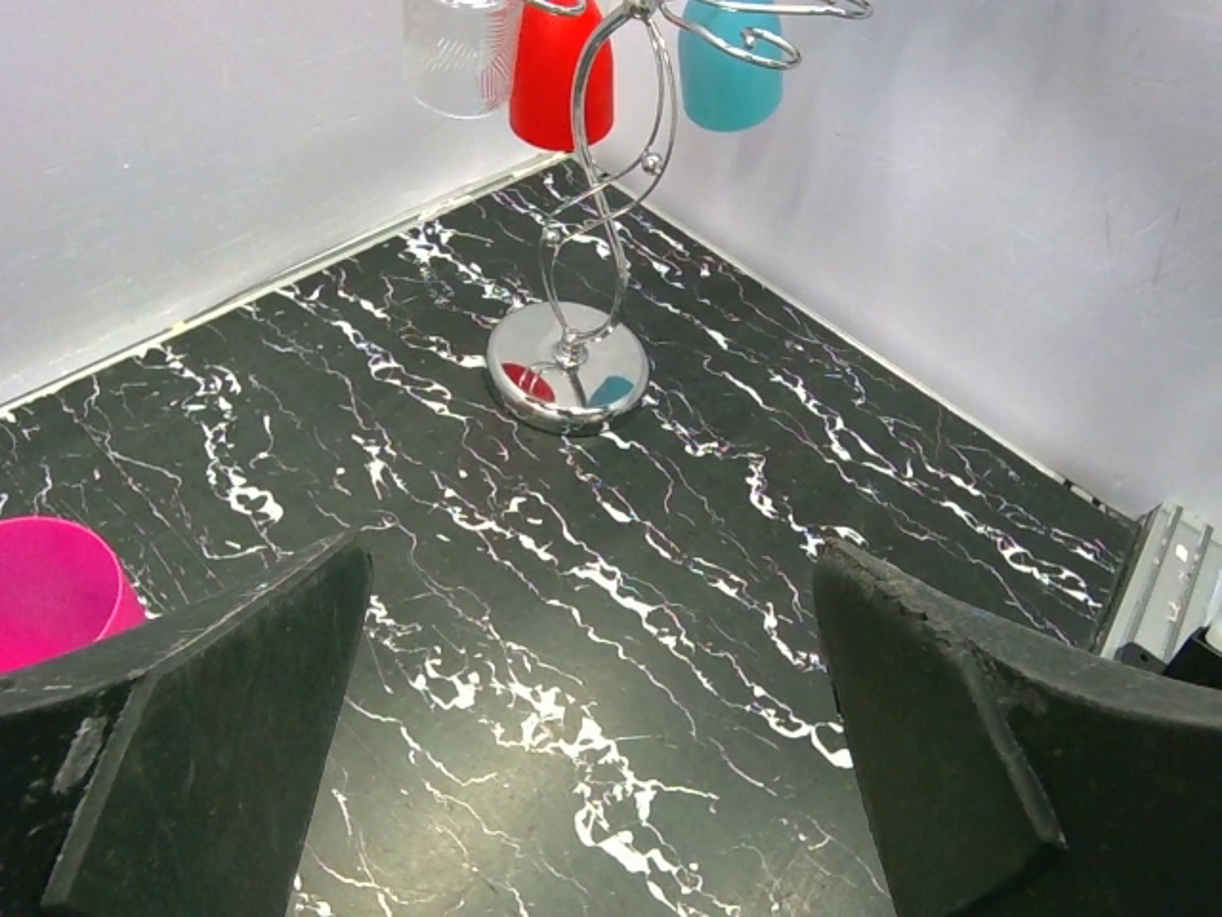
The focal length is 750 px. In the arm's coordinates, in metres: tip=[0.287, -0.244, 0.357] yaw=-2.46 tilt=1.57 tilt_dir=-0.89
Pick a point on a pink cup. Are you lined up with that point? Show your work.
Pink cup: at (65, 591)
Where the gripper would land if lowered vertically: (469, 889)
Offset right in the image ≈ -0.210 m
Offset up in the image ≈ 0.096 m
Image right, in the arm's axes = (cos(yaw), sin(yaw)) = (cos(-2.46), sin(-2.46)) = (-0.777, -0.630)
Image up, in the arm's axes = (-sin(yaw), cos(yaw)) = (0.630, -0.777)
Move = offset right × image right + offset up × image up = -0.210 × (-0.777, -0.630) + 0.096 × (0.630, -0.777) = (0.224, 0.058) m
Target = tip + move = (0.287, -0.244) + (0.224, 0.058) = (0.511, -0.186) m
Length of the move = √(0.224² + 0.058²) = 0.231 m
Lined up (within 0.02 m)? 0.231 ≥ 0.02, so no
